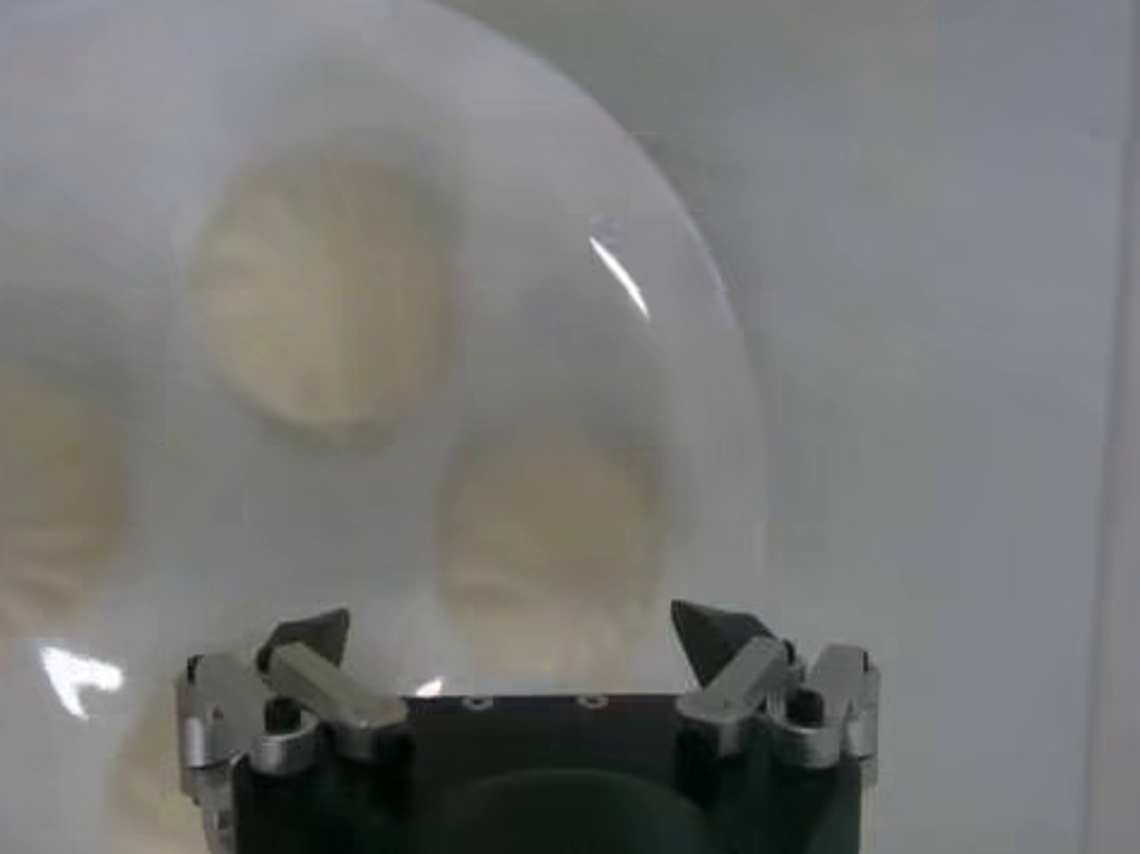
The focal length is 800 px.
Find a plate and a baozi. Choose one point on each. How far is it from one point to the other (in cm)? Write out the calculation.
Plate: pixel (669, 297), depth ≈ 27.6 cm
Baozi: pixel (547, 549), depth ≈ 27.3 cm
Offset in the image plane ≈ 9.7 cm
Depth offset = 27.6 − 27.3 = 0.3 cm
Distance = √(offset in the image plane² + depth offset²) = √(9.7² + 0.3²) = 9.7 cm
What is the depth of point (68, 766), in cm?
23.6
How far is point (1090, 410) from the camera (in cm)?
34.2
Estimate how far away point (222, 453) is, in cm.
24.7
